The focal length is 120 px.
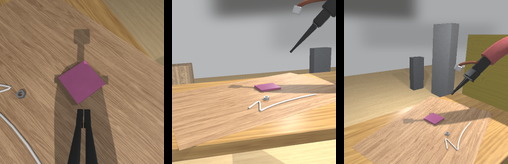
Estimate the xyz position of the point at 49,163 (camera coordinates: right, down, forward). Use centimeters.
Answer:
(-6.0, 14.9, 21.8)

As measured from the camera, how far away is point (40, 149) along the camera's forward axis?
22.7 centimetres

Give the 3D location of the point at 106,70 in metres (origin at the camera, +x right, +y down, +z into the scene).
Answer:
(0.061, -0.029, 0.288)

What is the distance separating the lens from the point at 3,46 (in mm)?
320

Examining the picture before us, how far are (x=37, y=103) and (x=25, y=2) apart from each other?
1.089 feet

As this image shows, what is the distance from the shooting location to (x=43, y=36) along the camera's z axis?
330mm

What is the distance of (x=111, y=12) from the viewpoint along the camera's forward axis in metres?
0.362

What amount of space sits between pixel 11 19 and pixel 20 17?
0.088 feet

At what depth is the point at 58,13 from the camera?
0.363m

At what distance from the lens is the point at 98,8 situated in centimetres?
36.9

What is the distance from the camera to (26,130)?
24.0 centimetres

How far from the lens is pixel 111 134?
234 millimetres

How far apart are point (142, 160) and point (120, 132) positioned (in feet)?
0.198

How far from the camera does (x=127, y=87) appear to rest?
270mm

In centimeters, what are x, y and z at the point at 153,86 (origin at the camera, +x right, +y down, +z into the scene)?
(16.5, 1.0, 27.0)

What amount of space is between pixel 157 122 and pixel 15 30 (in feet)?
1.380
